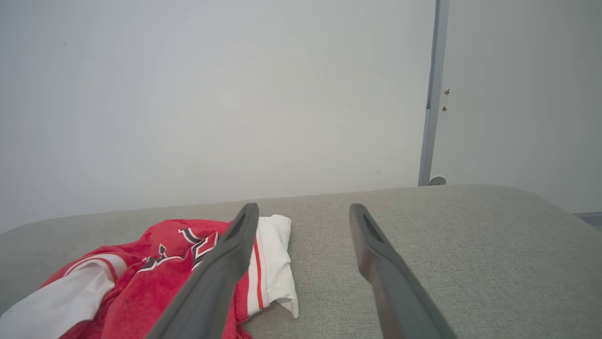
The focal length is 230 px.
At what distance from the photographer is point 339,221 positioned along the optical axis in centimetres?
32.7

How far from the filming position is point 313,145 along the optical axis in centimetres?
55.5

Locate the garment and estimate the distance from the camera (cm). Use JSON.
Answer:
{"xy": [141, 278], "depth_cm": 20.5}

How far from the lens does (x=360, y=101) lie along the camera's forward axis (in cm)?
51.4

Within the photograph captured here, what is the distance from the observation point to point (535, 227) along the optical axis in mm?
275

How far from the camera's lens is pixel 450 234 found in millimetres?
280

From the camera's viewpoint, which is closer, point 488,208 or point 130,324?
point 130,324

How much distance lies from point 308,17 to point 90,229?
0.58 metres

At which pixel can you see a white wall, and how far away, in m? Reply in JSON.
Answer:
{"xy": [211, 94], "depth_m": 0.517}

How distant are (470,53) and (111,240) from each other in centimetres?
77.6

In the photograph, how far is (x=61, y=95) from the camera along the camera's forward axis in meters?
0.52

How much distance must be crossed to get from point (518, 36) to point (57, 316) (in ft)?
2.77

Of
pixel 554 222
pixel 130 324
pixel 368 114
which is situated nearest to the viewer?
pixel 130 324

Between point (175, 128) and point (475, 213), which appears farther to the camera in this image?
point (175, 128)

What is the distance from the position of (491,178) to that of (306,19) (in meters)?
0.61

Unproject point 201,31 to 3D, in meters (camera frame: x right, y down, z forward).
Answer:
(-0.200, -0.282, 0.468)

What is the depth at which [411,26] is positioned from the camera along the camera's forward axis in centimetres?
45.6

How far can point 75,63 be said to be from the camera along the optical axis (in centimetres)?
49.6

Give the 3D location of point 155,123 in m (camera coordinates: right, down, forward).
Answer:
(-0.339, -0.109, 0.544)
